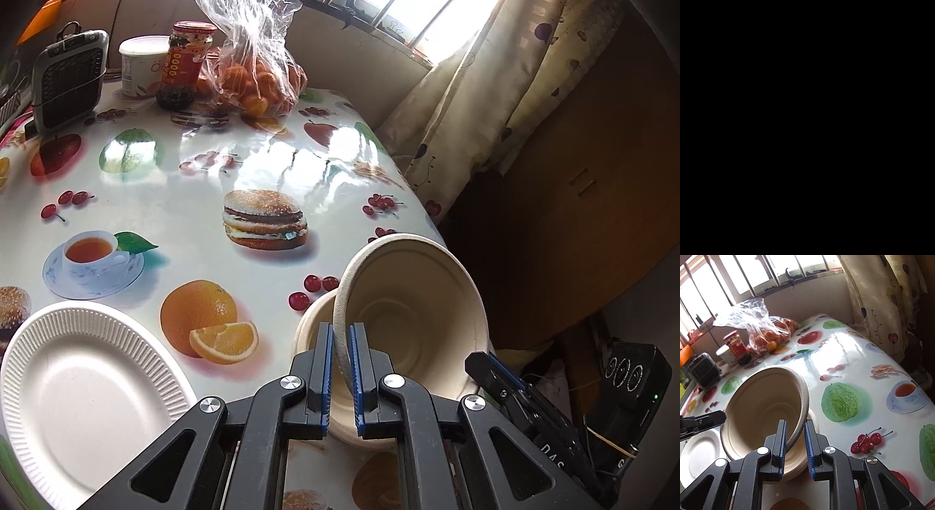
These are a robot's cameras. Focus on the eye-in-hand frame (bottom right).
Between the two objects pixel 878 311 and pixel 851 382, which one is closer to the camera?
pixel 851 382

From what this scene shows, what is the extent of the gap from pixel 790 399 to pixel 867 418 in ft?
0.41

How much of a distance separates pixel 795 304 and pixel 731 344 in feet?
1.29

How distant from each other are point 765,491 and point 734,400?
0.15 metres

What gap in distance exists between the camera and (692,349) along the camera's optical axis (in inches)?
25.59

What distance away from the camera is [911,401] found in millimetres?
185

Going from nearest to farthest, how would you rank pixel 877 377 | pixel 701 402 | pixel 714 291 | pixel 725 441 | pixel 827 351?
pixel 725 441 → pixel 877 377 → pixel 827 351 → pixel 701 402 → pixel 714 291

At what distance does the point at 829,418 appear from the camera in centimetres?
22.8

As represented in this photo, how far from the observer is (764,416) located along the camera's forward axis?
0.630 feet

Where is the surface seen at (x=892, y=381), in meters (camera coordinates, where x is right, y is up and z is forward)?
(0.163, 0.003, 0.226)

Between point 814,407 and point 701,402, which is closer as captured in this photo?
point 814,407

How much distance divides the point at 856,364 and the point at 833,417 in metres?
0.14

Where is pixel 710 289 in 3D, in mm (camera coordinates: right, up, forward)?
(-525, 542, 501)

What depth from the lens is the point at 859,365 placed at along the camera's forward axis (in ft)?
0.95

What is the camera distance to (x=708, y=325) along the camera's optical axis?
0.62m

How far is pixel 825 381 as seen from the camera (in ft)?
0.97

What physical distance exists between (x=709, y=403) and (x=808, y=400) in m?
0.44

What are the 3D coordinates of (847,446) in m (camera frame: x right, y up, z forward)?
(0.061, -0.093, 0.183)

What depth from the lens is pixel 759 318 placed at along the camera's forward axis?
0.50m

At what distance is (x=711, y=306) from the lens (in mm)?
566

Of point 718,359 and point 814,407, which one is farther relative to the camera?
point 718,359

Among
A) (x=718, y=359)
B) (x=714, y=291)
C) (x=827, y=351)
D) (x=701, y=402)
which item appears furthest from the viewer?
(x=718, y=359)

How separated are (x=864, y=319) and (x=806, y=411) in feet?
1.62
